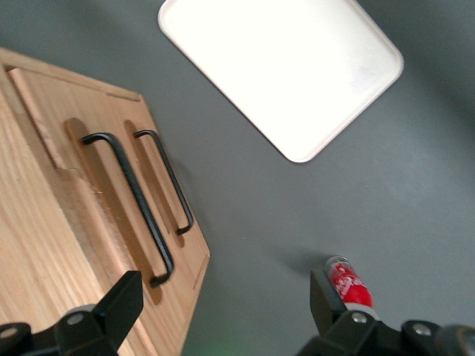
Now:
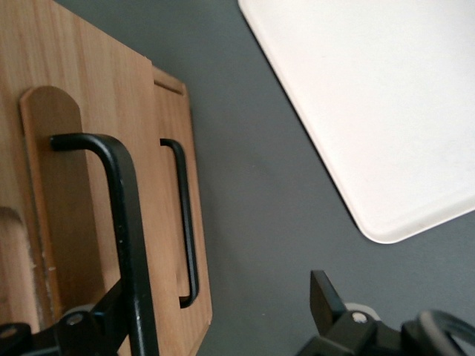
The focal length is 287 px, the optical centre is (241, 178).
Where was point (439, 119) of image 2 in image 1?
[311, 72]
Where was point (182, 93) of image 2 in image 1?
[140, 100]
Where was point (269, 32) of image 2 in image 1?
[188, 43]
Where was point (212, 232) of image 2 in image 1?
[191, 192]
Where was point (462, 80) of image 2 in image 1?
[317, 44]
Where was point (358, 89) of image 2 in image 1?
[257, 66]
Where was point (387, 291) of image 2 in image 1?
[316, 192]
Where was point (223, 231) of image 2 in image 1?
[198, 188]
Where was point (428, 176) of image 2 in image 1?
[317, 110]
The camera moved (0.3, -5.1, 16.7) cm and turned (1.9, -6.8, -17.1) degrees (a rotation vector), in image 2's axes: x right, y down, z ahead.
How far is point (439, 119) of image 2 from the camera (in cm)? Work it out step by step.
Match in image 1: (311, 72)
Lens distortion: small
Without the rotation = (311, 72) rotated by (-1.9, 6.8, 17.1) degrees = (375, 109)
Disparity in x = 375 − 439 = -64 px
Pixels from centre = 375 − 241 = 134 px
Depth = (focal length × move right − pixels from centre × move ahead) ÷ disparity = (287 × 0.3 − 134 × 16.7) ÷ (-64) = (86.1 − 2237.8) ÷ (-64) = -2151.7 ÷ (-64) = 33.6 cm
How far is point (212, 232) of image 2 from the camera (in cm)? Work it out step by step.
Match in image 1: (191, 192)
Lens distortion: small
Without the rotation = (191, 192) rotated by (-1.9, 6.8, 17.1) degrees = (222, 191)
Disparity in y = 191 − 232 = -41 px
Pixels from centre = 191 − 178 = 13 px
Depth = (focal length × move down − pixels from centre × move ahead) ÷ disparity = (287 × (-5.1) − 13 × 16.7) ÷ (-41) = (-1463.7 − 217.1) ÷ (-41) = -1680.8 ÷ (-41) = 41.0 cm
